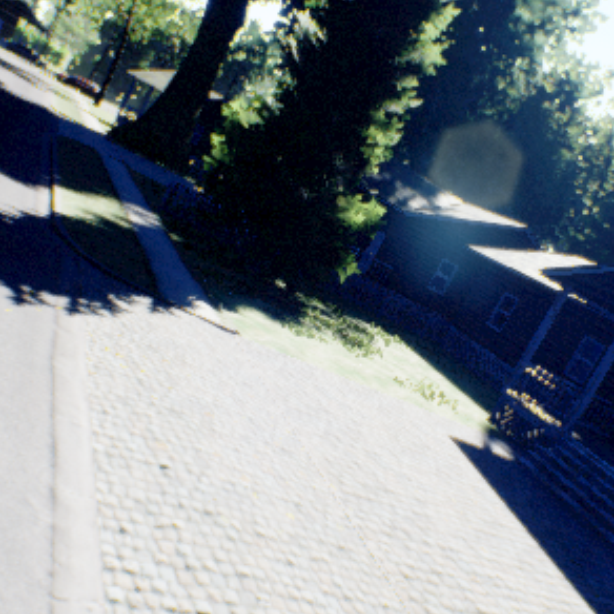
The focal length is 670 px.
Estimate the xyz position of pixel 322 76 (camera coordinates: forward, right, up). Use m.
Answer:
(19.56, 0.54, 6.70)

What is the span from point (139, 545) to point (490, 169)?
48.7 m

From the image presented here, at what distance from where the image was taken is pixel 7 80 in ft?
147

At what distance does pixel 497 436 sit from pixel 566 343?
792 centimetres

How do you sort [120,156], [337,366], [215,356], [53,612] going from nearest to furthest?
[53,612] < [215,356] < [337,366] < [120,156]

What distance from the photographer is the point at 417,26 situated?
19705 millimetres

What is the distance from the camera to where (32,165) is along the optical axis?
2066 centimetres

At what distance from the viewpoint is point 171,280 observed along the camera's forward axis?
49.5 ft

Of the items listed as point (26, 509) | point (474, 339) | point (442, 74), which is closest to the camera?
point (26, 509)

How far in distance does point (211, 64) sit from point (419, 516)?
138ft

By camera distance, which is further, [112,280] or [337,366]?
[337,366]

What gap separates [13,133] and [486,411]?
18.8 meters

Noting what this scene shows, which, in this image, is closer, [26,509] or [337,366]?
[26,509]

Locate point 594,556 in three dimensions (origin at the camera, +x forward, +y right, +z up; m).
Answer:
(11.83, 5.26, -4.54)

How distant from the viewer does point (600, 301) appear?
1781 cm

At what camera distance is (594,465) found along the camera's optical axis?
15539 mm

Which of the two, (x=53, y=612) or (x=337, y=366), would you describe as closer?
(x=53, y=612)

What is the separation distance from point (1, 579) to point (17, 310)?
208 inches

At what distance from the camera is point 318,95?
19968 mm

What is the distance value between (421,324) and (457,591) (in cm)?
2428

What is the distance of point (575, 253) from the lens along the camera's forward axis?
49.0m

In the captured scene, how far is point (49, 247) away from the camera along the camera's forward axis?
1307 cm

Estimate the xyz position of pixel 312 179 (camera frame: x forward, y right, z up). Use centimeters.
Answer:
(2070, 25, 392)
